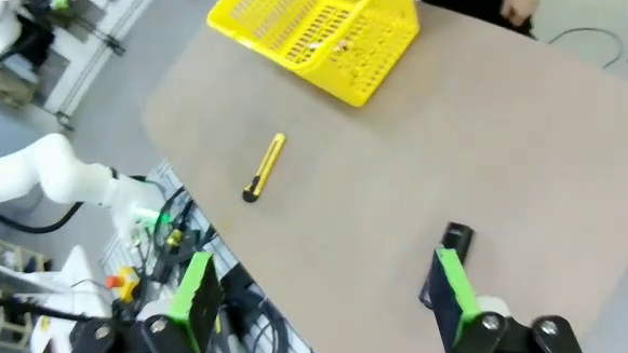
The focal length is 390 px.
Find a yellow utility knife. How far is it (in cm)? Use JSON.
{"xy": [253, 189], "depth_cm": 72.4}
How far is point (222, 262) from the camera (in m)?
0.894
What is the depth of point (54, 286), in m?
1.008
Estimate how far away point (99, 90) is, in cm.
369.3
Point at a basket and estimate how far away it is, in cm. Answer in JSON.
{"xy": [321, 1], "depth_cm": 84.6}
